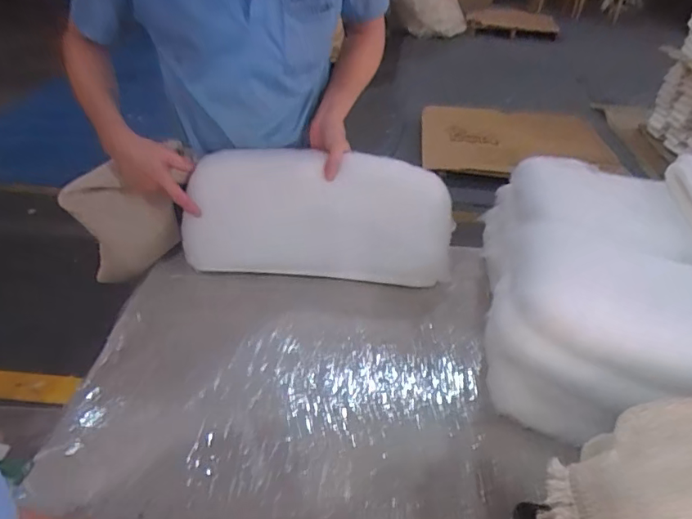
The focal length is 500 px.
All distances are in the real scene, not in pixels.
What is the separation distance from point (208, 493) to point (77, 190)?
0.544m

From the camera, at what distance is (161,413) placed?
2.327 feet

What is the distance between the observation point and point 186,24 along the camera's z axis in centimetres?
76.4

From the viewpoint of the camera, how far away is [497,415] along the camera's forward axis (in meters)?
0.700

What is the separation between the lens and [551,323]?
578 mm

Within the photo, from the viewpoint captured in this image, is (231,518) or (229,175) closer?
(231,518)

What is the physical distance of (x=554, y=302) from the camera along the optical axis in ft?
1.908

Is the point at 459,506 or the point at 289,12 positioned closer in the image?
the point at 459,506

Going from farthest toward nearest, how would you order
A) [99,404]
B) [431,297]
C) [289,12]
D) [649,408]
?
[431,297], [289,12], [99,404], [649,408]

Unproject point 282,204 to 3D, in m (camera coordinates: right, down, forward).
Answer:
(-0.116, -0.099, 0.915)

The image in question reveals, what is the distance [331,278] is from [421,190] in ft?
0.763

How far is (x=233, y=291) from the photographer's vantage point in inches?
35.97

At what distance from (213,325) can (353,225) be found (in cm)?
30.7

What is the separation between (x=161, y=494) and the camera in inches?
23.71

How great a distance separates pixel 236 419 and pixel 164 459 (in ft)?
0.356

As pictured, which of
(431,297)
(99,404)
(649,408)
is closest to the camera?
(649,408)

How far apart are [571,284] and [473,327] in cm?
27.4

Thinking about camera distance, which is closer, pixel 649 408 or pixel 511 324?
pixel 649 408

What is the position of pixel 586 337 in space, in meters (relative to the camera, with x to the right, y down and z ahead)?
(0.274, 0.090, 0.573)

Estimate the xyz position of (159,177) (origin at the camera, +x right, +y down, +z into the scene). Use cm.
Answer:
(-31.5, -13.8, 84.7)

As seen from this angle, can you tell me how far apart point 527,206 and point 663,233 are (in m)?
0.186

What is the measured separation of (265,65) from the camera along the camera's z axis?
0.838m

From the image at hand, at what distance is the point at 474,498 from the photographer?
1.949ft
